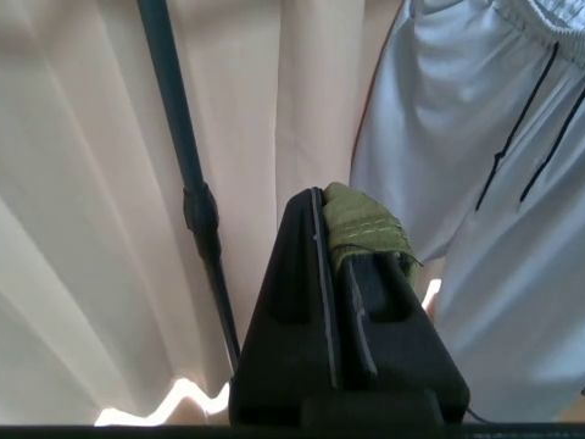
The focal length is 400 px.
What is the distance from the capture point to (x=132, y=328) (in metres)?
0.80

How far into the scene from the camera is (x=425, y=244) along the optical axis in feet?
2.26

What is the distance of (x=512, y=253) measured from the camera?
0.61 metres

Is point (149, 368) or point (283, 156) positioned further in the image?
point (149, 368)

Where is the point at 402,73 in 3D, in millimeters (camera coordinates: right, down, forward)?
(143, -190, 520)

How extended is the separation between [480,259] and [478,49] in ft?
1.08

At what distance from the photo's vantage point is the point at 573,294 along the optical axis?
570 millimetres

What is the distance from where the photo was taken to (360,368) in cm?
7.7

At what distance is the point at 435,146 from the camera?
579 millimetres

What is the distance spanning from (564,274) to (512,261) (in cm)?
7.1

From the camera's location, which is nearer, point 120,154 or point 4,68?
point 4,68

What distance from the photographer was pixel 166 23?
0.29 metres

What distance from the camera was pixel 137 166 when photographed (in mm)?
532

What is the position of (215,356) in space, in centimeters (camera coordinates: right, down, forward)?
(-19.0, 33.3, 97.5)

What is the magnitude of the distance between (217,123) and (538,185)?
1.482ft

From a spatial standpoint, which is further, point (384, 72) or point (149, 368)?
point (149, 368)

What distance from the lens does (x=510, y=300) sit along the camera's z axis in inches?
26.43

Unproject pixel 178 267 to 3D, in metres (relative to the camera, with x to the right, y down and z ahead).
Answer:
(-0.197, 0.082, 0.688)

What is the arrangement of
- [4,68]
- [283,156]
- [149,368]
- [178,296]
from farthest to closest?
[149,368], [178,296], [283,156], [4,68]

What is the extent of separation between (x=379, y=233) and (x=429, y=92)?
472mm

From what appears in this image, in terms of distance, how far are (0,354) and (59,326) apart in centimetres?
11.4

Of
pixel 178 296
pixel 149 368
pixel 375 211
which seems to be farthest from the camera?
pixel 149 368

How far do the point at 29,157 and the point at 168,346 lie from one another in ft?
2.01
